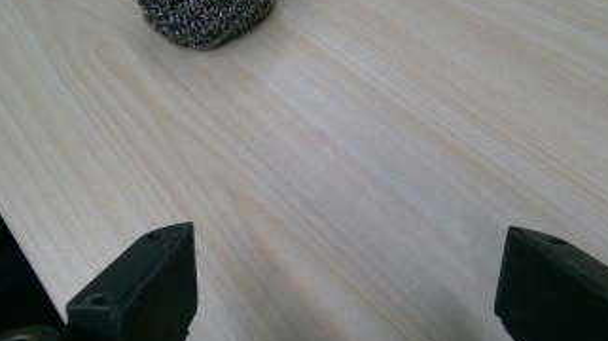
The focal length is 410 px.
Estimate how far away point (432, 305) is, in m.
0.121
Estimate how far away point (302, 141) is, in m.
0.150
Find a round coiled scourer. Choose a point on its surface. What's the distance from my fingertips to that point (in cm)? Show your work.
Where the fingertips would meet: at (338, 239), depth ≈ 11.2 cm
Round coiled scourer: at (201, 17), depth ≈ 15.9 cm
Forward = object depth - fingertip depth = 15.9 - 11.2 = 4.7 cm
Right of the fingertips ≈ -4.9 cm
Down from the fingertips ≈ -8.3 cm
Straight-line distance = √(forward² + right² + down²) = √(4.7² + (-4.9)² + (-8.3)²) = 10.7 cm
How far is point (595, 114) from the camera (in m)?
0.138
